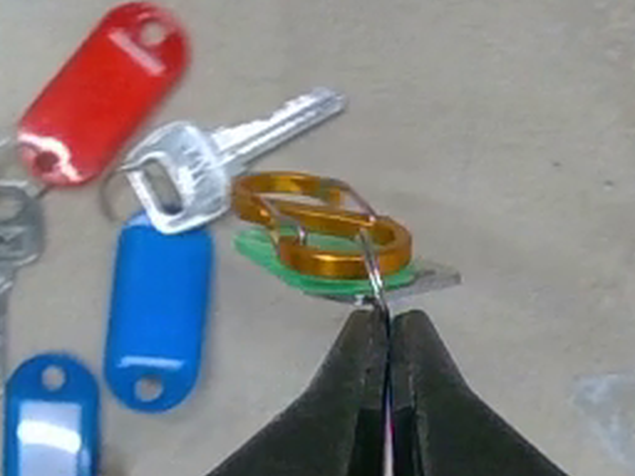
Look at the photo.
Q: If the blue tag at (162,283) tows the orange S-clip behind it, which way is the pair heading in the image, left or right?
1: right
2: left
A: 2
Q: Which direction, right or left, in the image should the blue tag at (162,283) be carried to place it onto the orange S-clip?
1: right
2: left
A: 1
